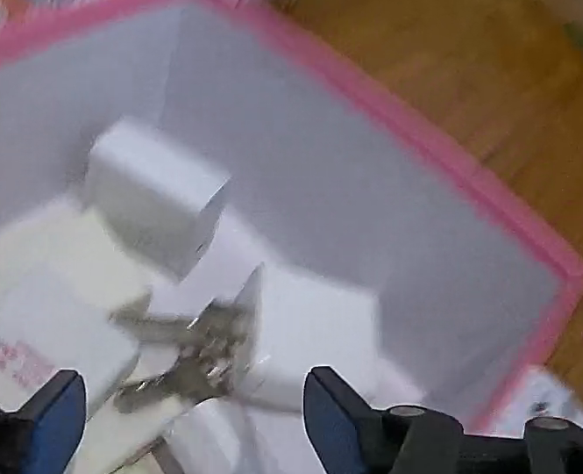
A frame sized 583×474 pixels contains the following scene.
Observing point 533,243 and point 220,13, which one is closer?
point 533,243

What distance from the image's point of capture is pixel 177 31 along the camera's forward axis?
283 millimetres

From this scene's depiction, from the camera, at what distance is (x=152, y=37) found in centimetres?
27.4

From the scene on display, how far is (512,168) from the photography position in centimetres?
141.6

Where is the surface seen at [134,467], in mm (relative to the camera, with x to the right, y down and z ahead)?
(-55, 84, 222)

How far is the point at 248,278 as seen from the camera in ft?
0.93

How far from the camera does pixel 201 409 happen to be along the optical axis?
0.720 ft

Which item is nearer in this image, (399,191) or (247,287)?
(399,191)

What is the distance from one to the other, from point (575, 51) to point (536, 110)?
1.372ft

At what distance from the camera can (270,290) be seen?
0.26 meters

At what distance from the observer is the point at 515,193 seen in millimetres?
1372

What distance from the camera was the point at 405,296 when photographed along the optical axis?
27.2 cm

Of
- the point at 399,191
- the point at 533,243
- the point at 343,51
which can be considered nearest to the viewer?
the point at 533,243

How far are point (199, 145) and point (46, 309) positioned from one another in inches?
4.60

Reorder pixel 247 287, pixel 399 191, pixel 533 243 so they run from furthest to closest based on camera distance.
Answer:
pixel 247 287 > pixel 399 191 > pixel 533 243

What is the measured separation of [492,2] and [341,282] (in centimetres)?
184.1

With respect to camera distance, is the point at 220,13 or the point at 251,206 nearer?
the point at 220,13

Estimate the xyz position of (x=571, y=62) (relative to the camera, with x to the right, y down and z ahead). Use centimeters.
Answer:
(84.6, -50.8, 177.5)

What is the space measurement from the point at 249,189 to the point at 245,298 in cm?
5.3

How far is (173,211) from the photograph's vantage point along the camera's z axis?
26.7 centimetres

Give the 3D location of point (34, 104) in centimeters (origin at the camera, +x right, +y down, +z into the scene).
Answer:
(-10.2, -5.4, 24.4)

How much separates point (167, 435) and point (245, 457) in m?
0.03

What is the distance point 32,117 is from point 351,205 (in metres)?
0.14
